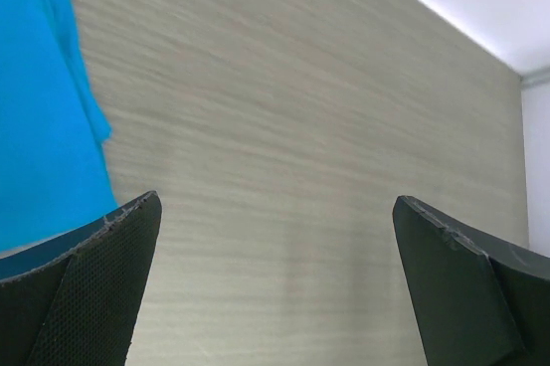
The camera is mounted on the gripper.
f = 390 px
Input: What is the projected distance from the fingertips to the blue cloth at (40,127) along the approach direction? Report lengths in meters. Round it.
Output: 0.12 meters
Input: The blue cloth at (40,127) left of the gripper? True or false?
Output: true
